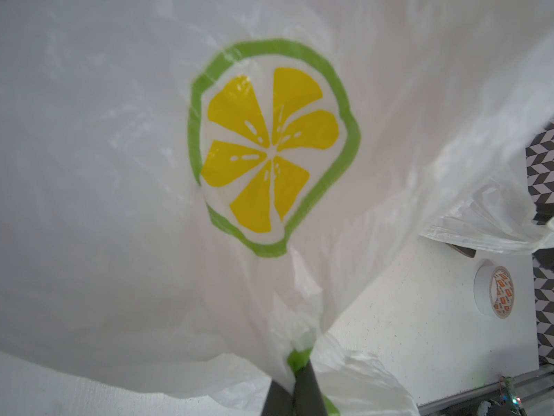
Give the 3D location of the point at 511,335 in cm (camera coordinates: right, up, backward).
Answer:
(47.3, -23.8, -45.2)

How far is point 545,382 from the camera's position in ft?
1.55

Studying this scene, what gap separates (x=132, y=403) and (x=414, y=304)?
0.37 meters

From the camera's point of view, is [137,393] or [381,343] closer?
[137,393]

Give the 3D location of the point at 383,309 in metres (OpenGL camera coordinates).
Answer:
(0.149, -0.133, -0.319)

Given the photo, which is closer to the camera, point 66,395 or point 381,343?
point 66,395

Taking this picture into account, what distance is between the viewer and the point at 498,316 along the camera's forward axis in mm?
402

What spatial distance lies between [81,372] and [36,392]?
0.04 m

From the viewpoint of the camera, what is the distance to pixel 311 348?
0.07 meters

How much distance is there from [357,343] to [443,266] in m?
0.21

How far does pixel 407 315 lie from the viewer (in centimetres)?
33.6

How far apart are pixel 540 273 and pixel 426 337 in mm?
437

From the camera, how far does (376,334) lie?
306 mm

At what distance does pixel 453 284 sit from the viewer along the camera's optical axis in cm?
39.2

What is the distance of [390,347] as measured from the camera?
1.026ft

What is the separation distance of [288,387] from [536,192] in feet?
2.67

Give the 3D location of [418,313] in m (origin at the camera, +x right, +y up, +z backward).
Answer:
(0.215, -0.150, -0.346)

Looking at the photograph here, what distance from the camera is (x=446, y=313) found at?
0.37 meters

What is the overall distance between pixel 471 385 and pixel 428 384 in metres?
0.12

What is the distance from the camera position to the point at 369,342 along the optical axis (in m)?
0.30
